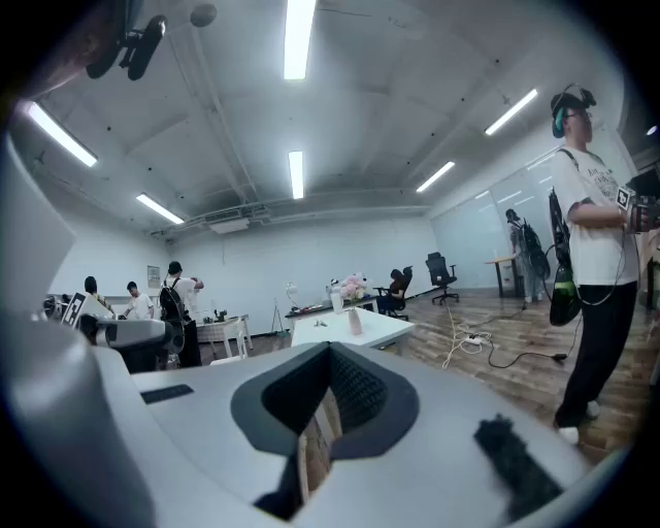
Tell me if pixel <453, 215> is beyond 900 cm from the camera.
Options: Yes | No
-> No
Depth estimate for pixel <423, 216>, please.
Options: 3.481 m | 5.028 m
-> 5.028 m
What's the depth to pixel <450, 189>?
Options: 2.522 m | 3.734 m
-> 3.734 m
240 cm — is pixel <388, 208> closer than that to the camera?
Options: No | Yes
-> No
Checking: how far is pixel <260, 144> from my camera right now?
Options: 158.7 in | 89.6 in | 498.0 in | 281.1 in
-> 89.6 in
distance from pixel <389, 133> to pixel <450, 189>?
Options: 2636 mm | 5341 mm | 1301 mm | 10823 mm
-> 2636 mm
